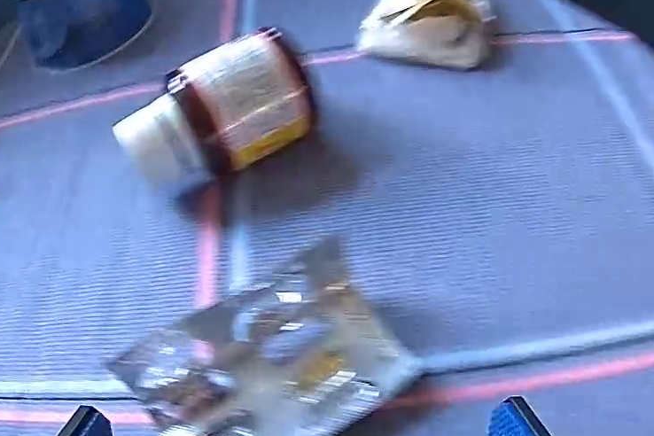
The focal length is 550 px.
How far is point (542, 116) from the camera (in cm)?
19.9
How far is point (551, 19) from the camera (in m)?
0.23
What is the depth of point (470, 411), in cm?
14.1
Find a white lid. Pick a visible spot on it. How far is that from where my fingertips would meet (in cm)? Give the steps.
Where the fingertips would meet: at (304, 410), depth ≈ 12.9 cm
White lid: at (155, 136), depth ≈ 17.7 cm
Ahead = object depth − fingertip depth = 17.7 − 12.9 = 4.8 cm
Right of the fingertips ≈ -5.0 cm
Down from the fingertips ≈ -7.8 cm
Distance = √(ahead² + right² + down²) = √(4.8² + (-5.0)² + (-7.8)²) = 10.4 cm
